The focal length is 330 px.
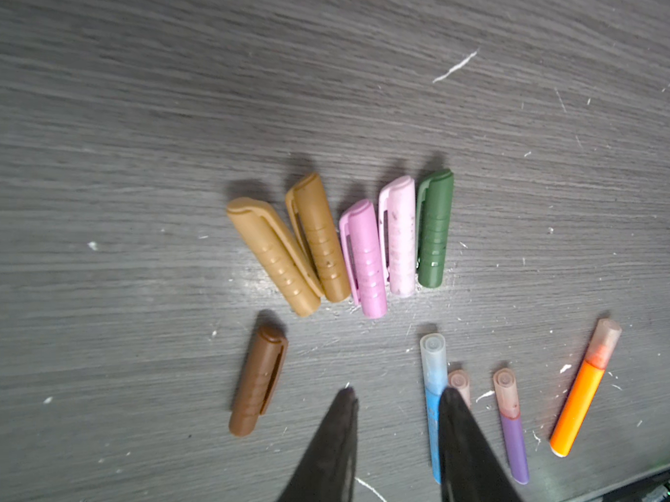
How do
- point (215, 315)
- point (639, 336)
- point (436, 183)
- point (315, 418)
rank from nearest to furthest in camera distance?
point (436, 183) < point (215, 315) < point (315, 418) < point (639, 336)

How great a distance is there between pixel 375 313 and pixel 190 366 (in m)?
0.09

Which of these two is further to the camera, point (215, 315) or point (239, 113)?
point (215, 315)

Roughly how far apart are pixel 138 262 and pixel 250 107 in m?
0.07

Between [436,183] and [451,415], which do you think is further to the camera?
[436,183]

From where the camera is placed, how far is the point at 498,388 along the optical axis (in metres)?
0.23

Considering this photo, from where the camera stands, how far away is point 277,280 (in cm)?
15.0

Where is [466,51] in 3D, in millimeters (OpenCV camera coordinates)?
(58, -82, 130)

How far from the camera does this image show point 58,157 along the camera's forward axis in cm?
13.0

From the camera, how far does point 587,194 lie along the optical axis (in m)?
0.17

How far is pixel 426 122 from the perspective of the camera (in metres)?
0.14

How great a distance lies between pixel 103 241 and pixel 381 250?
0.11 meters

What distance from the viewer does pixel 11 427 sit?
17.5 cm

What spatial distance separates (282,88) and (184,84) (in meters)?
0.03

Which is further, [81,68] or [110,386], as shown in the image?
[110,386]

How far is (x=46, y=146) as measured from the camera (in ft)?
0.42

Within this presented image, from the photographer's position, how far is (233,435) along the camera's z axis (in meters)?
0.20

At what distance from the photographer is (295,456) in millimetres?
222

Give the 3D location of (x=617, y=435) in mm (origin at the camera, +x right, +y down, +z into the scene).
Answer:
(303, 187, 317)

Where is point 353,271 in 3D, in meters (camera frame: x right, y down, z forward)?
(0.010, 0.009, 0.162)

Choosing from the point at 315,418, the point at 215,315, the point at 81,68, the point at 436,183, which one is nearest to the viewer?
the point at 81,68

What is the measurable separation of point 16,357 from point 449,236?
0.19 m

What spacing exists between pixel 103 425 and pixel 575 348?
302mm
